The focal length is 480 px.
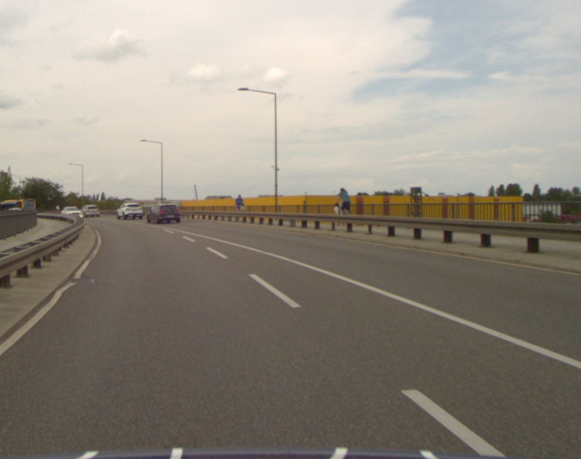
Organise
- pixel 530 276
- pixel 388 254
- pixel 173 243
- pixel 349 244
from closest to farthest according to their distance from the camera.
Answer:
pixel 530 276
pixel 388 254
pixel 349 244
pixel 173 243

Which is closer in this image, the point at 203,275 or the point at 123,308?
the point at 123,308

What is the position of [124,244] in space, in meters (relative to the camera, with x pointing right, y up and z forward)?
(-6.69, -0.65, 18.35)

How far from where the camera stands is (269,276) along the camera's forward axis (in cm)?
1017

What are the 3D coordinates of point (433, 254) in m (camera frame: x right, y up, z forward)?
(3.28, -0.59, 13.18)

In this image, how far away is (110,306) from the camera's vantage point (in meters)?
7.56

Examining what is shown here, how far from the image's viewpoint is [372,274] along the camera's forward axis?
10405 mm

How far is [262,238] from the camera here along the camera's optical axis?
65.0ft

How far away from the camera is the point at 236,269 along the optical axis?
1123 centimetres

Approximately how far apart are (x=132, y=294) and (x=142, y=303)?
1.01 m

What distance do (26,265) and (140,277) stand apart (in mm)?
2668

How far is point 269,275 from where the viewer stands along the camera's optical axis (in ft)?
34.2

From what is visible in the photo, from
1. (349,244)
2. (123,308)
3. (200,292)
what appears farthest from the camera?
(349,244)

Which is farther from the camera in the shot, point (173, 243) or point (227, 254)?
point (173, 243)

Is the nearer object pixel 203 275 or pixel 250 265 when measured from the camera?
pixel 203 275

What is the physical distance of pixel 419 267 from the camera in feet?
37.5

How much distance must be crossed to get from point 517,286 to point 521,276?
97 cm

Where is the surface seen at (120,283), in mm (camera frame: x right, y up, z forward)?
(-3621, -1143, 9704)

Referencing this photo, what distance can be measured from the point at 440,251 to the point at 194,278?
255 inches

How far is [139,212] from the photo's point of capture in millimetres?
44390

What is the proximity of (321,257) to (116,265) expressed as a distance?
544 cm

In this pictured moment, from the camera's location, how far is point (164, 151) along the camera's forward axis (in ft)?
179

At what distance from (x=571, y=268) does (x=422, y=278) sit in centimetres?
264
